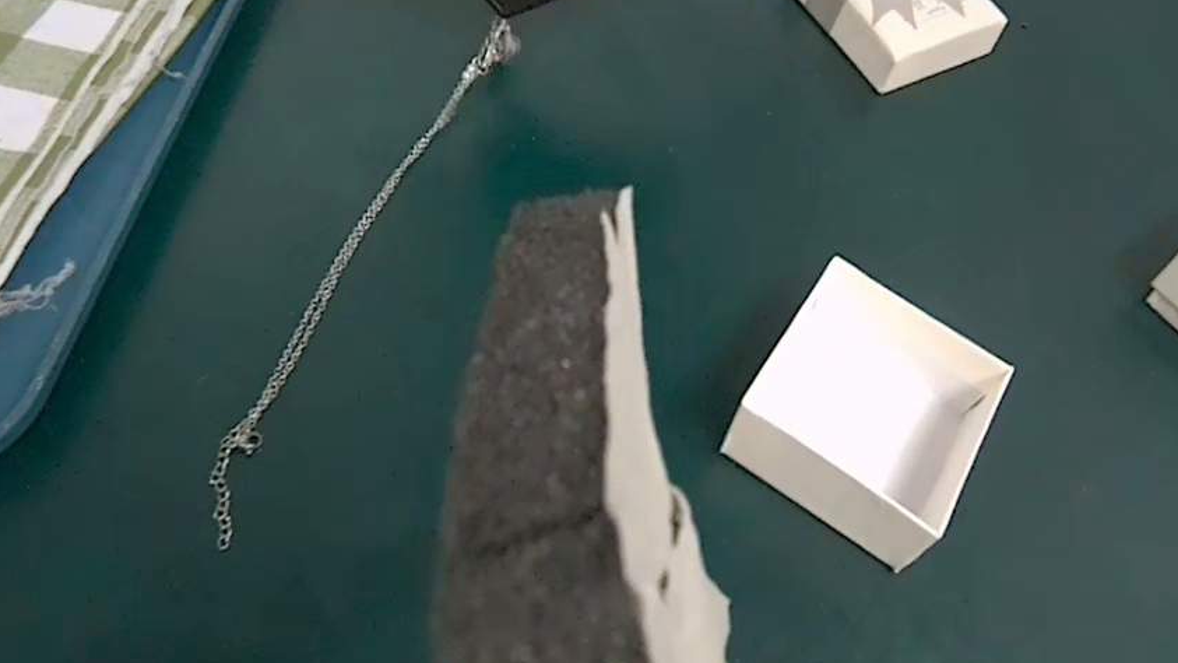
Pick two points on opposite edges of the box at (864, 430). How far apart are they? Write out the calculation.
Real span ~ 7.9 cm
Endpoints: (813, 512), (935, 320)
Span in pixels = sqrt((935 - 813)**2 + (512 - 320)**2) = 227 px
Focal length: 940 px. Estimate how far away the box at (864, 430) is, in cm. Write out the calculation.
Distance = focal length * real span / span in pixels = 940 * 7.9 / 227 = 32.7 cm
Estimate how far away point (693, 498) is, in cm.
31.2
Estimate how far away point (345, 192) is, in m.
0.348
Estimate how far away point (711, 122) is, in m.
0.401
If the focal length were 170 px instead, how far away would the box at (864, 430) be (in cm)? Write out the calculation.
Distance = focal length * real span / span in pixels = 170 * 7.9 / 227 = 5.9 cm
